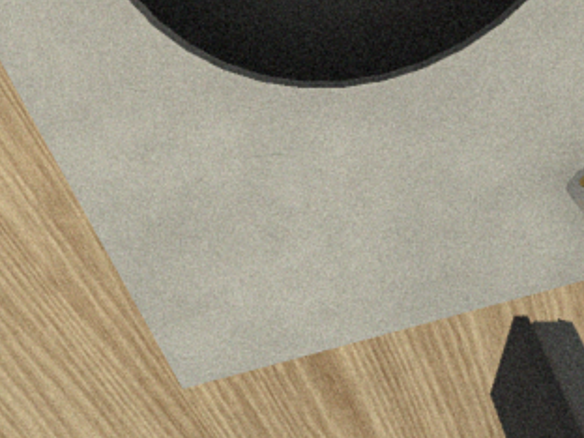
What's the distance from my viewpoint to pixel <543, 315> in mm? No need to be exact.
About 504 mm
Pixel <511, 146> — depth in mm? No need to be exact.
About 430 mm
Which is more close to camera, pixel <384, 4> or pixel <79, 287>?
Pixel <384, 4>
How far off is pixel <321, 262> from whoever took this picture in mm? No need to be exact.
About 463 mm
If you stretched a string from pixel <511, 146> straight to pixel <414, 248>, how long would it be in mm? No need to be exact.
About 74 mm
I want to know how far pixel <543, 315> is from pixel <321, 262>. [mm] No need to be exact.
About 136 mm
